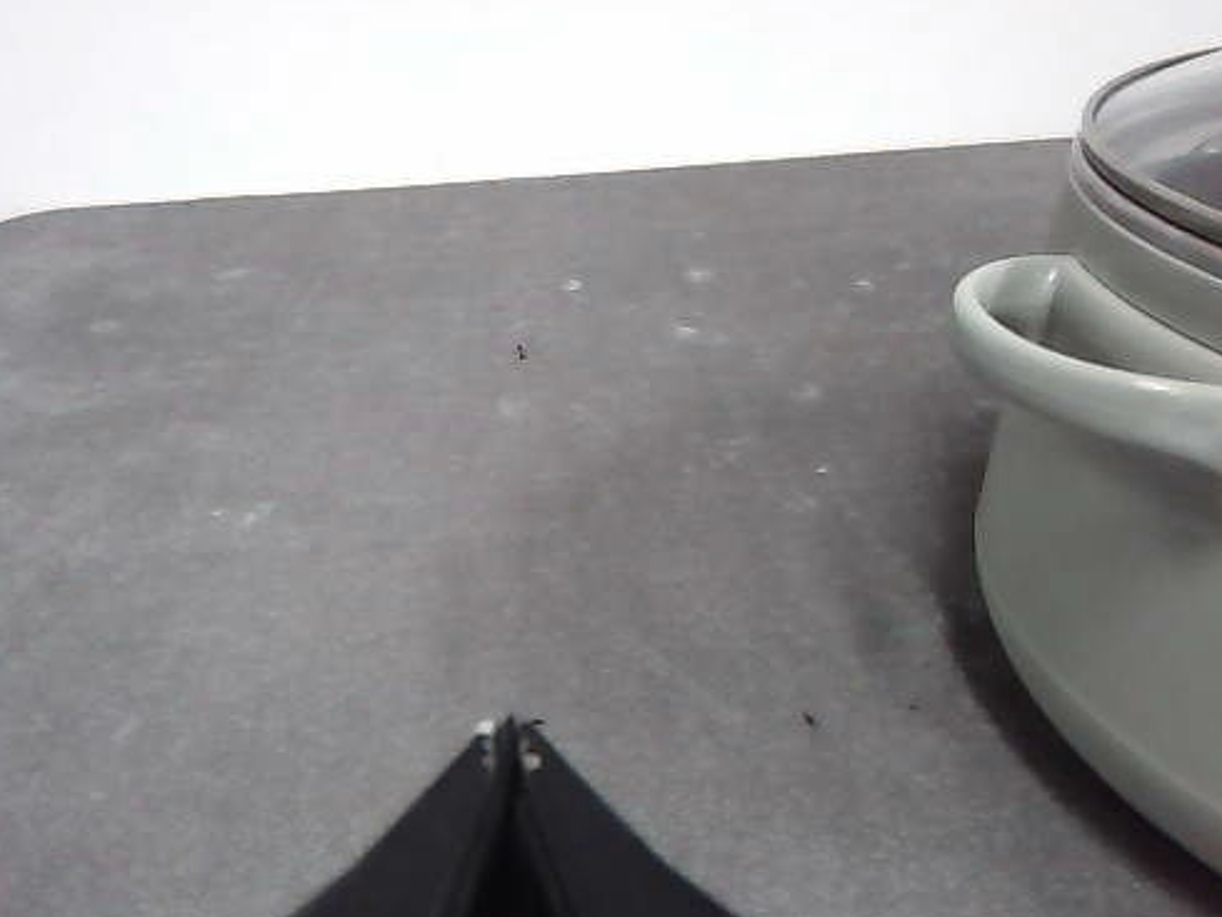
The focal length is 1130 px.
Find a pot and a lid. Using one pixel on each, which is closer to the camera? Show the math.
Pot: pixel (1130, 530), depth ≈ 22.2 cm
Lid: pixel (1185, 133), depth ≈ 29.0 cm
Compare the depths: 22.2 < 29.0
Answer: pot
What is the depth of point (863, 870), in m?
0.26
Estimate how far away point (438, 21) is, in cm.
69.2
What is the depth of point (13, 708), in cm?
32.9
